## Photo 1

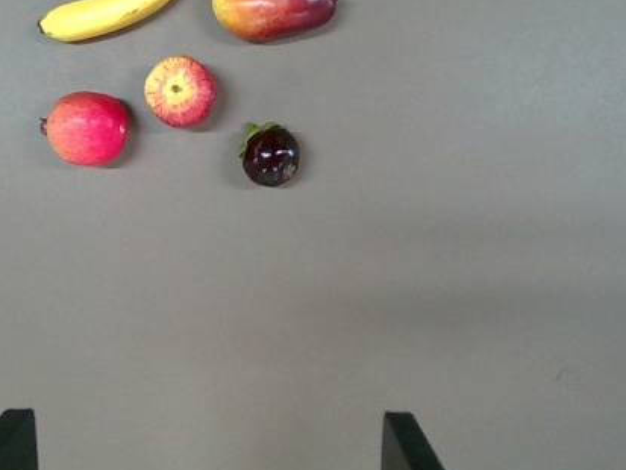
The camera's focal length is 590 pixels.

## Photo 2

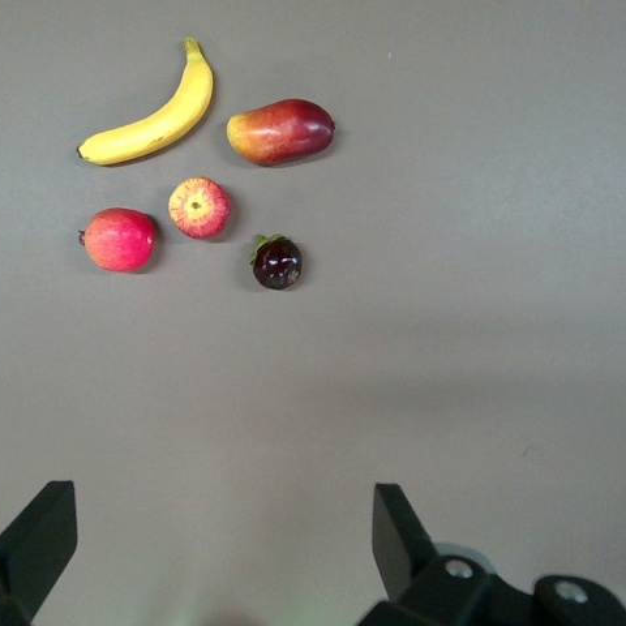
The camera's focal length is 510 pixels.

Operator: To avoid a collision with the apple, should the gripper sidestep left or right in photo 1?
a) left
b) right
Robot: b
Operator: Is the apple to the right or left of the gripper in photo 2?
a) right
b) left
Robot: b
